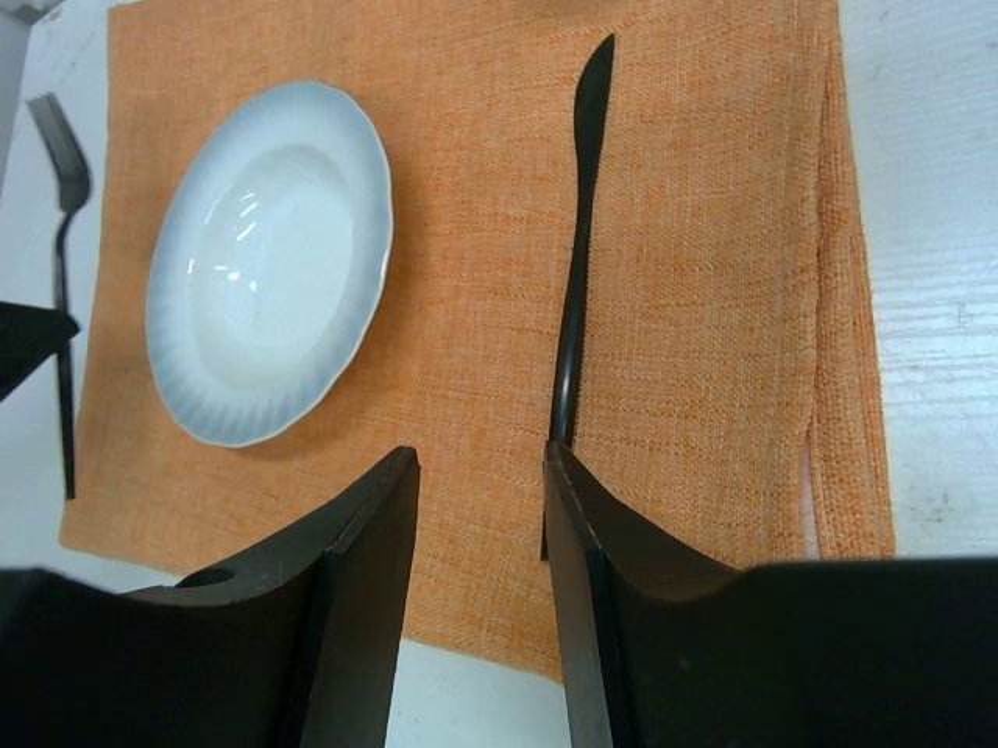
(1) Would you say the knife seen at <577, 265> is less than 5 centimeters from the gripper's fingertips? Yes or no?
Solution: no
